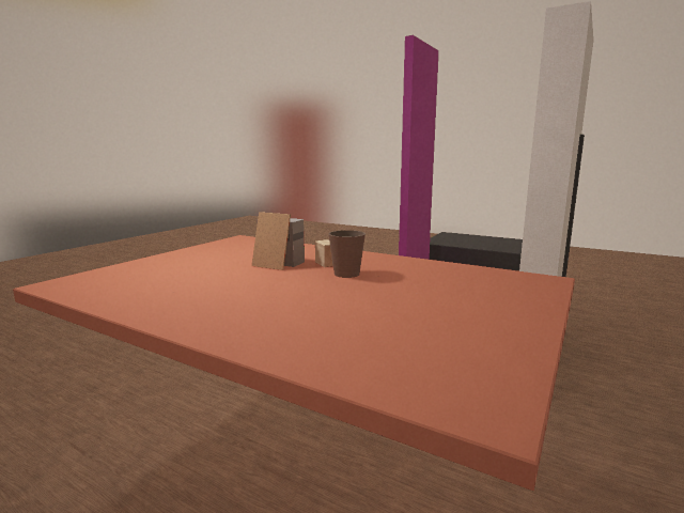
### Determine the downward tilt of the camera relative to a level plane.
around 14 degrees

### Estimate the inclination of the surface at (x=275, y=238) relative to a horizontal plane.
around 72 degrees

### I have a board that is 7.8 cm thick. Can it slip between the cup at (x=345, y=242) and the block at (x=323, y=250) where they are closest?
nope

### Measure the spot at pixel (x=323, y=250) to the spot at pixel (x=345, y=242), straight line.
around 11.7 cm

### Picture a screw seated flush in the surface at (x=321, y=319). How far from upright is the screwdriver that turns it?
around 0 degrees

